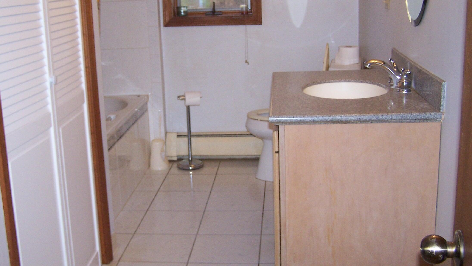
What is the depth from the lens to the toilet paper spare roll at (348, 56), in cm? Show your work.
Opposite edges: (335, 56), (359, 56)
True size across the view ≈ 14.3 cm
Size in the image = 359 - 335 = 24 px
Focal length ≈ 610 px
Distance = focal length · true size / size in the image = 610 · 14.3 / 24 = 363.5 cm
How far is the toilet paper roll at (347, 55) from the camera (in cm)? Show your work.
Opposite edges: (335, 56), (359, 56)
True size across the view ≈ 14.3 cm
Size in the image = 359 - 335 = 24 px
Distance = focal length · true size / size in the image = 610 · 14.3 / 24 = 363.5 cm
